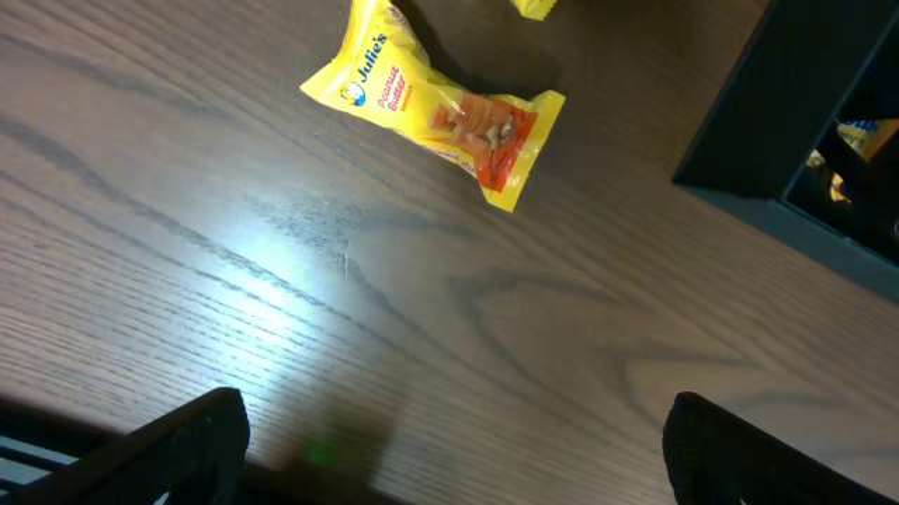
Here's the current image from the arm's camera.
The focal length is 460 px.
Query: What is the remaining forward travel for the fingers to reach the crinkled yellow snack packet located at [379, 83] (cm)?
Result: 15.6
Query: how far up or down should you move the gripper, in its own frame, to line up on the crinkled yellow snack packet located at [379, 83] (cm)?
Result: up 5.0
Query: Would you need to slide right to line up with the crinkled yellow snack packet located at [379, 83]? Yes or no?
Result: no
